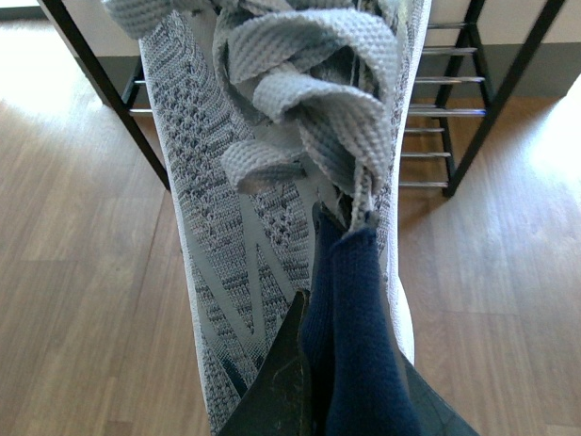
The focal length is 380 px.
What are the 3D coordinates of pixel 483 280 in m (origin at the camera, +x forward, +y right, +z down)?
(0.564, 0.291, 0.094)

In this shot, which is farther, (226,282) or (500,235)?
(500,235)

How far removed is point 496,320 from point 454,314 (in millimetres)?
58

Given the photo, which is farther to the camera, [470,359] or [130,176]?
[130,176]

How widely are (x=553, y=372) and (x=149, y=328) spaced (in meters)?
0.581

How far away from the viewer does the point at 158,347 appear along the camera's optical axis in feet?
1.882

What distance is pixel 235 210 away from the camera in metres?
0.113

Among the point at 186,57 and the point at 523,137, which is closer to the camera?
the point at 186,57

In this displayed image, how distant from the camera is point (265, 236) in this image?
0.109 metres

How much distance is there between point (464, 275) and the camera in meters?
0.569

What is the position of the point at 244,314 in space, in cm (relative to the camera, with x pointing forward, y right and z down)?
(11.0, -1.4, 2.8)

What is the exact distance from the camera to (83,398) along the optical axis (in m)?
0.548

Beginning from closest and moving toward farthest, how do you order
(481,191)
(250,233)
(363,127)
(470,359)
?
(363,127) → (250,233) → (470,359) → (481,191)

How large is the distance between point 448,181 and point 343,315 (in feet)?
1.961

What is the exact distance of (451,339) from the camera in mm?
524

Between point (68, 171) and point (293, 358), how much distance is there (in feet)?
2.761

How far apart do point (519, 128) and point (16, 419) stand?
96.1 centimetres

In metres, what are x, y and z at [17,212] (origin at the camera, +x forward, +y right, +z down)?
(0.724, -0.534, -0.011)

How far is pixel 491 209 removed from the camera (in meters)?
0.623

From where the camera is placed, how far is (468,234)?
1.980ft

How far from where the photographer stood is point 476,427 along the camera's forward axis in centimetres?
47.2

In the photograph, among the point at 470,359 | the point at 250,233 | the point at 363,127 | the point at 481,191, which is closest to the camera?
the point at 363,127

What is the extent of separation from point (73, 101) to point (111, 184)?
29.5 cm
